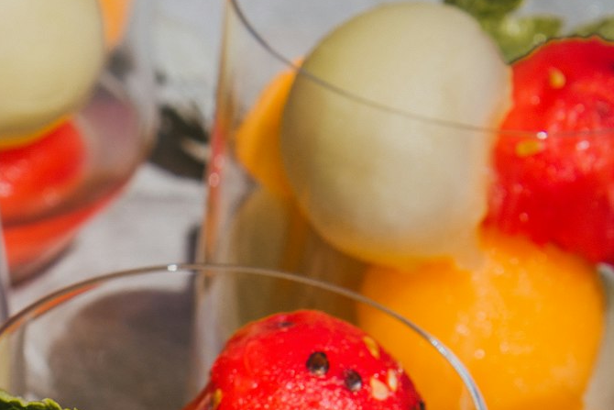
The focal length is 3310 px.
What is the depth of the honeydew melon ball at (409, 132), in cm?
41.1
